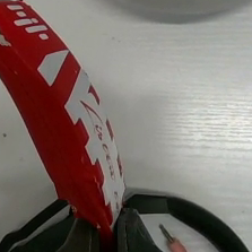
[INFO] depth at the headphones at <44, 90> (inches): 4.4
[INFO] estimated 3D distance, the headphones at <44, 90> to the spot at pixel <175, 228> (inches): 8.4
[INFO] depth to the spot at pixel <175, 228> (inches): 11.8
[INFO] camera-to-spot at pixel <149, 176> distance (inches): 12.0
[INFO] estimated depth of the spot at pixel <89, 162> (inches): 4.6
[INFO] the spot at pixel <225, 27> distance to camera (inches): 11.9
